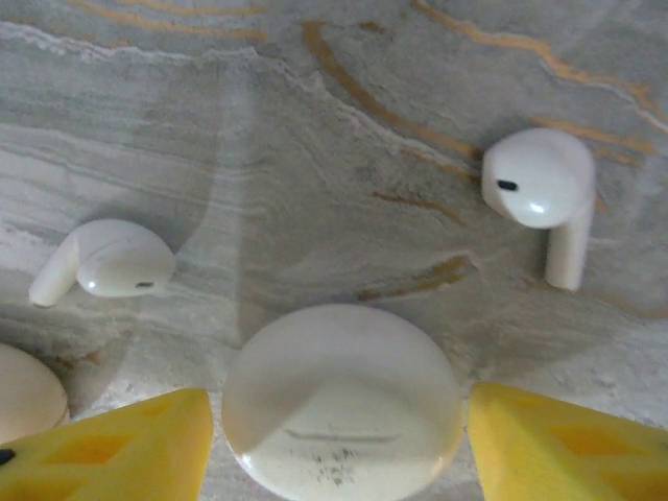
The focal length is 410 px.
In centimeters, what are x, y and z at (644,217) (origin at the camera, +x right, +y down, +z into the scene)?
(5.7, -0.6, 7.4)

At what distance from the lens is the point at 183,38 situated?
0.064 meters

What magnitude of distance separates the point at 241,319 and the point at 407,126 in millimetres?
53

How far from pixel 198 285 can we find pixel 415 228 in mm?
46

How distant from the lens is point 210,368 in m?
0.096

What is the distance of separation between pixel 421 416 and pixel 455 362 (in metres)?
0.022

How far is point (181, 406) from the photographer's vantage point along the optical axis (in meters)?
0.080

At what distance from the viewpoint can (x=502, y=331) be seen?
3.46 inches

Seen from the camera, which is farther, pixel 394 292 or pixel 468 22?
pixel 394 292

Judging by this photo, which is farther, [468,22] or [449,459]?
[449,459]

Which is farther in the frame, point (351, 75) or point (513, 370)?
point (513, 370)

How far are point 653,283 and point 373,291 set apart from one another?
0.184 feet

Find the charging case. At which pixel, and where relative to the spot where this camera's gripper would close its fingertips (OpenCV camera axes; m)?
[342, 402], offset (0.000, -0.008, -0.020)

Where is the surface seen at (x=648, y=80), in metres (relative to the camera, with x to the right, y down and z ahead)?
(0.049, -0.027, 0.064)

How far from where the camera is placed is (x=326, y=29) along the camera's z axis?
0.204 feet

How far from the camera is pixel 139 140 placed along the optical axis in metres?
0.072

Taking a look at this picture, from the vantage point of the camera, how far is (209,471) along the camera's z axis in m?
0.115

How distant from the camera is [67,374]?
0.326ft
